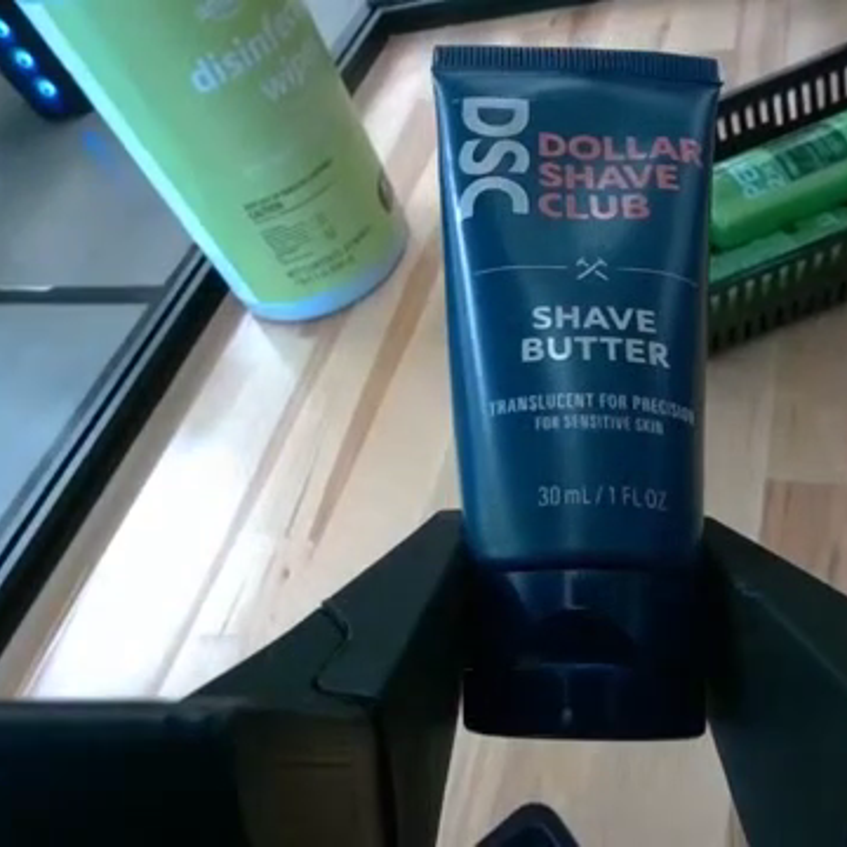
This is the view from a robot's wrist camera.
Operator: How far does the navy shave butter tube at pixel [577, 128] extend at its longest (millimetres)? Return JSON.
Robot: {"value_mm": 94}
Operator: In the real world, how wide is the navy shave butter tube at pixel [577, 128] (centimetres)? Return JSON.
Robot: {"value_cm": 3.3}
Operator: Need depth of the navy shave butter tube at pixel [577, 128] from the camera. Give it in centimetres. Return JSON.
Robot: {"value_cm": 10.8}
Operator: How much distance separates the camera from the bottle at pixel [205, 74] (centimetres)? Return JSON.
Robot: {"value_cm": 31.4}
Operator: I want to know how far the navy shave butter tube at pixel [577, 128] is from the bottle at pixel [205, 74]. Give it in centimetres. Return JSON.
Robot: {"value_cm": 26.7}
